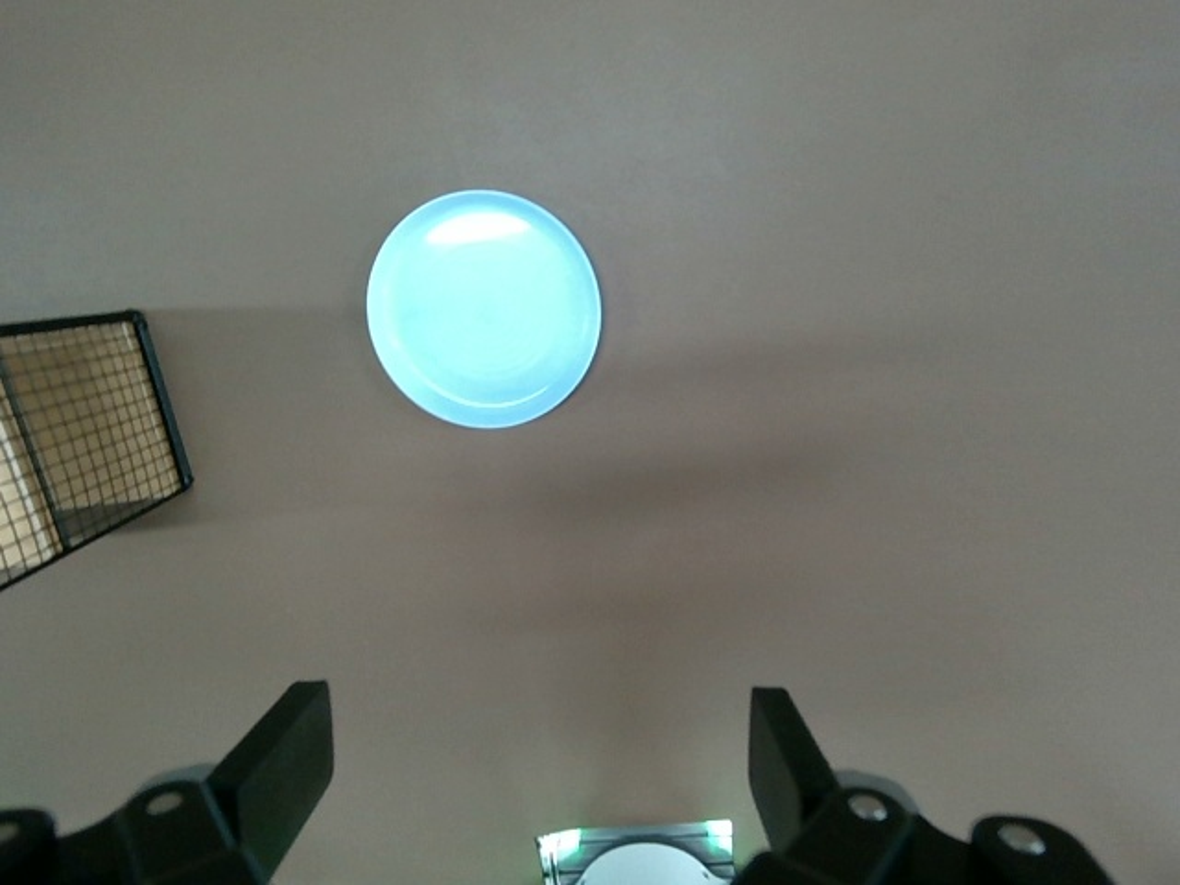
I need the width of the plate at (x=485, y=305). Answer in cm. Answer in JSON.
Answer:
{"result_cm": 18.7}
